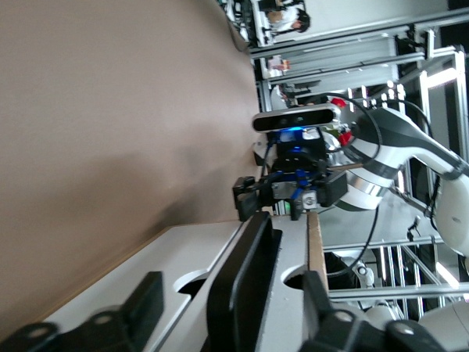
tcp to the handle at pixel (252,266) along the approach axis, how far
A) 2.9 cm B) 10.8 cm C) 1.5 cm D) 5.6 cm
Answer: A)
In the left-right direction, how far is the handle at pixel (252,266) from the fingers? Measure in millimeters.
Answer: Right: 10 mm
